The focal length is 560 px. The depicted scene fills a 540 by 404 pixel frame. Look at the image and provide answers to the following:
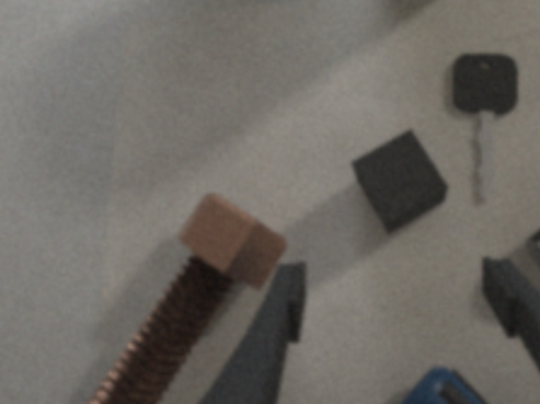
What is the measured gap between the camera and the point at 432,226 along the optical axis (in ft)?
0.663

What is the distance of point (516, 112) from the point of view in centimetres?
20.3

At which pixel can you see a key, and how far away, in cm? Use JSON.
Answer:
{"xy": [485, 100], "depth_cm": 20.4}

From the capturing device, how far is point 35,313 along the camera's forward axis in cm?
23.0

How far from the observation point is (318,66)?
0.740ft

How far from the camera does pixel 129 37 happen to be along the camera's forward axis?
24.9 centimetres

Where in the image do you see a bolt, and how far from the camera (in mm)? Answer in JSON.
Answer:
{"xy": [153, 356], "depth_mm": 193}

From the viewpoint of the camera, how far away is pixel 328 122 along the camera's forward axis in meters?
0.220

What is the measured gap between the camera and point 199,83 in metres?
0.236

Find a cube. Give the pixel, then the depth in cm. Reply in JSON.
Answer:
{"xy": [400, 180], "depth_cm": 18.4}
